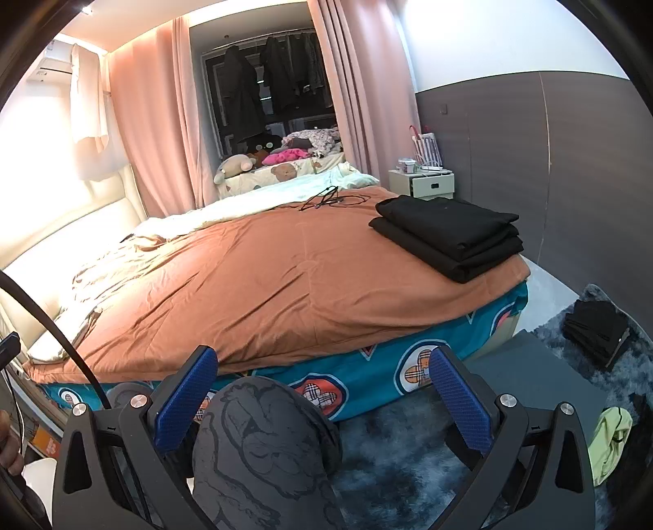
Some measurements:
The z-distance from the camera to the grey mat located at (531, 379) is 462 mm.
The distance from the camera to the orange-brown cover located at (286, 269) is 647 mm.
Pixel (232, 319) lies at a distance from pixel (383, 411) of about 480 mm.
Pixel (248, 363) is at a depth of 468 mm.
From the viewpoint of this photo, pixel (235, 313) is 516 mm away.
